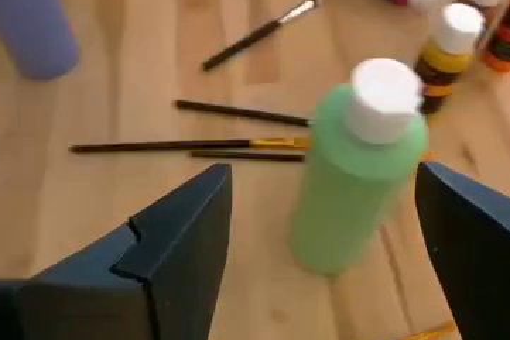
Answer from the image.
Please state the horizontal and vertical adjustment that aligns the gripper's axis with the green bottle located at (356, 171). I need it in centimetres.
The in-plane displacement from the gripper axis to the green bottle located at (356, 171) amounts to 1.5 cm to the right and 3.3 cm down.
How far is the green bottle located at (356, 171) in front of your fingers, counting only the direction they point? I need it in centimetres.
About 6.7 cm.
